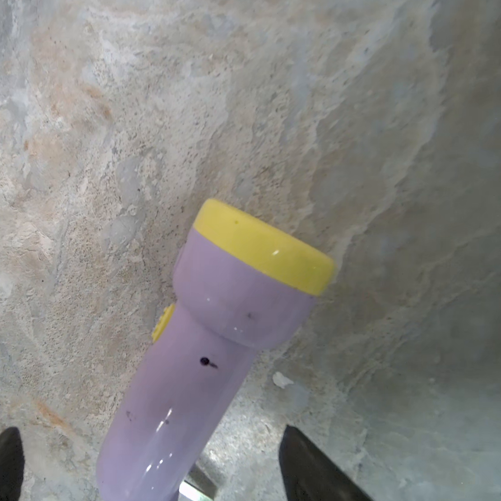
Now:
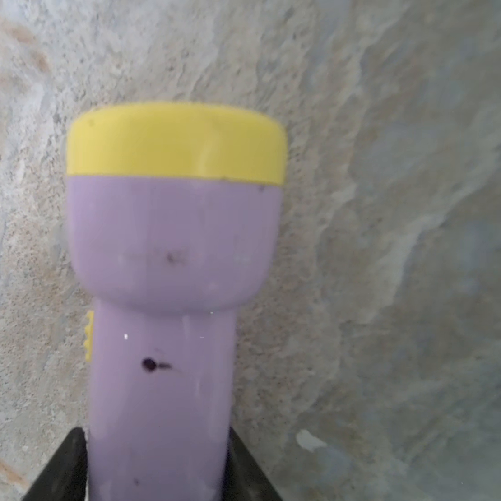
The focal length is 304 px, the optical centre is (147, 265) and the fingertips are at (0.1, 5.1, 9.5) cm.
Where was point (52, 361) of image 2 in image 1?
[96, 325]
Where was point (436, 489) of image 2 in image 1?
[365, 411]
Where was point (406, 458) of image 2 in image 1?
[345, 390]
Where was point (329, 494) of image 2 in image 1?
[295, 419]
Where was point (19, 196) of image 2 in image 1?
[81, 202]
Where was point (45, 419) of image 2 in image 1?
[86, 372]
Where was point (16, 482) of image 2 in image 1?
[57, 424]
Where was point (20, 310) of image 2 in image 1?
[74, 286]
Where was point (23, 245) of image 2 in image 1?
[81, 238]
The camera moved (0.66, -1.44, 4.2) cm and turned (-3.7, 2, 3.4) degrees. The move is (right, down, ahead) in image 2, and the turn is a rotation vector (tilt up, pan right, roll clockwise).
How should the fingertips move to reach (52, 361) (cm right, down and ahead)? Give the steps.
Match in image 1: (96, 325)
Lens distortion: small
Corrected for the turn = (96, 325) rotated by (3.7, -2, -3.4) degrees = (89, 308)
Parallax in y = 308 - 361 = -53 px
Pixels from centre = 308 - 265 = 43 px
Depth = (focal length * move down - pixels from centre * move ahead) / parallax = (304 * (-1.44) - 43 * 4.2) / (-53) = (-437.76 - 180.6) / (-53) = -618.36 / (-53) = 11.7 cm
Right of the camera ≈ -3.7 cm
Down from the camera ≈ 3.4 cm
Offset = (right, down, depth) - fingertips = (-3.7, 3.4, 11.7) - (0.1, 5.1, 9.5) = (-3.8, -1.7, 2.2) cm
Between the fingers? no
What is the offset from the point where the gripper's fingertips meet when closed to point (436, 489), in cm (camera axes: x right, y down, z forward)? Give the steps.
Match in image 1: (365, 411)
Lens distortion: small
Corrected for the turn = (365, 411) rotated by (3.7, -2, -3.4) degrees = (351, 372)
Parallax in y = 372 - 489 = -117 px
Pixels from centre = 372 - 265 = 107 px
Depth = (focal length * move down - pixels from centre * move ahead) / parallax = (304 * (-1.44) - 107 * 4.2) / (-117) = (-437.76 - 449.4) / (-117) = -887.16 / (-117) = 7.6 cm
Right of the camera ≈ 7.3 cm
Down from the camera ≈ 5.2 cm
Offset = (right, down, depth) - fingertips = (7.3, 5.2, 7.6) - (0.1, 5.1, 9.5) = (7.2, 0.1, -1.9) cm
Between the fingers? no
